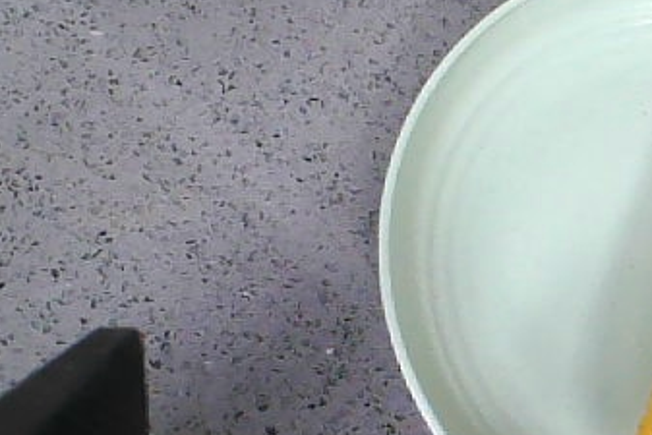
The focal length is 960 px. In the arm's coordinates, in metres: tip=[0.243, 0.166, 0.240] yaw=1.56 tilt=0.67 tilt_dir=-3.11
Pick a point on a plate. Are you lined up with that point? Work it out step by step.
Plate: pixel (571, 145)
Where the gripper would land if it went straight down: (453, 430)
Offset right in the picture ~ 0.036 m
Offset up in the picture ~ 0.088 m
Picture right, in the arm's axes = (cos(yaw), sin(yaw)) = (cos(1.56), sin(1.56)) = (0.011, 1.000)
Picture up, in the arm's axes = (-sin(yaw), cos(yaw)) = (-1.000, 0.011)
Move = offset right * picture right + offset up * picture up = 0.036 * (0.011, 1.000) + 0.088 * (-1.000, 0.011) = (-0.088, 0.037) m
Target = tip + move = (0.243, 0.166) + (-0.088, 0.037) = (0.155, 0.203) m
Distance to move = sqrt((-0.088)**2 + 0.037**2) = 0.095 m
Lined up (within 0.02 m)? 0.095 >= 0.02, so no
